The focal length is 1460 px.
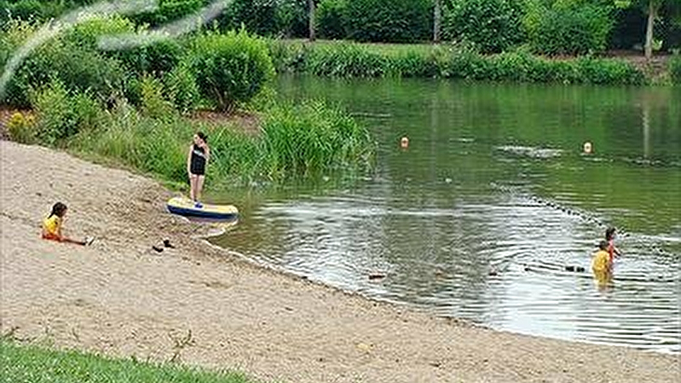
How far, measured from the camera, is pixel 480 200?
2991 centimetres

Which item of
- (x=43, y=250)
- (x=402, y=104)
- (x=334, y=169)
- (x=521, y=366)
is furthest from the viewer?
(x=402, y=104)

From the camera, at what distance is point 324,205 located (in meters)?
28.6

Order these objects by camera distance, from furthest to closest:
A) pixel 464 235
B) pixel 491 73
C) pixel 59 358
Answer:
pixel 491 73 > pixel 464 235 > pixel 59 358

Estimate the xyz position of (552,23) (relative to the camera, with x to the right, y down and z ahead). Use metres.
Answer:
(11.29, -8.95, 77.75)

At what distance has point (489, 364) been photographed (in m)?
15.6

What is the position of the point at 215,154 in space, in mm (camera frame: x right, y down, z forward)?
(-2723, -803, 31797)

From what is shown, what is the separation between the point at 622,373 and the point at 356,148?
67.7ft

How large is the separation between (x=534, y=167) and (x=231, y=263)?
16358mm

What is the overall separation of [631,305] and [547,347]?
10.5 feet

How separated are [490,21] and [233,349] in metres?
65.6

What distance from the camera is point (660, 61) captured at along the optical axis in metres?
76.0

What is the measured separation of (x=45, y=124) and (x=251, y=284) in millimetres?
14291

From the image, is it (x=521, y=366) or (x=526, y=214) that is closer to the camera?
(x=521, y=366)

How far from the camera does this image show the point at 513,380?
14.9m

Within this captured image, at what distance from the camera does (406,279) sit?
21.4 m

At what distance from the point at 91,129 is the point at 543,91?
3629 cm

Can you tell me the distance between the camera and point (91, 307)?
622 inches

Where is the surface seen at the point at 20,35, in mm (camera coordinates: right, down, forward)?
(-7935, -3870, 36188)

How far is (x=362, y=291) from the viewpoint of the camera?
20.4m

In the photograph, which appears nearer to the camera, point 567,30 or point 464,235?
point 464,235

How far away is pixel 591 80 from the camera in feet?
235

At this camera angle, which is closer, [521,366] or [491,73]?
[521,366]
